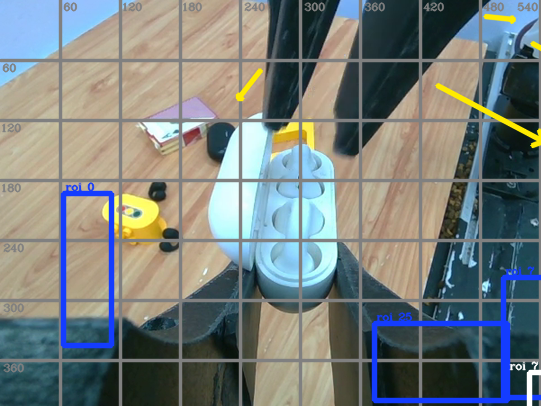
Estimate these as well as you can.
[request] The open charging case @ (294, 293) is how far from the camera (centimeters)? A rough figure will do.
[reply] 10
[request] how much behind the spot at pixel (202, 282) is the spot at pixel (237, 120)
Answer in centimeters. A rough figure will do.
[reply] 16
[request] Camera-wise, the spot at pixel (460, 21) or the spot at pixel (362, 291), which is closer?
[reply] spot at pixel (460, 21)
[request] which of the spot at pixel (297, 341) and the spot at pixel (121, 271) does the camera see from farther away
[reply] spot at pixel (121, 271)
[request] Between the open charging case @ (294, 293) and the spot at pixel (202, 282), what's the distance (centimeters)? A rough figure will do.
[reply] 31
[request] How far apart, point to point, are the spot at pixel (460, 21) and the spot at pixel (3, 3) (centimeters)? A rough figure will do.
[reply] 78
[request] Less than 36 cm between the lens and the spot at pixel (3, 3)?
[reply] no
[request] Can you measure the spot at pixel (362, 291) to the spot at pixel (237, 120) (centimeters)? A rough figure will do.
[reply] 49
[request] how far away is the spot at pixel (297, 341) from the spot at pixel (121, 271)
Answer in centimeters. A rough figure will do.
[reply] 20
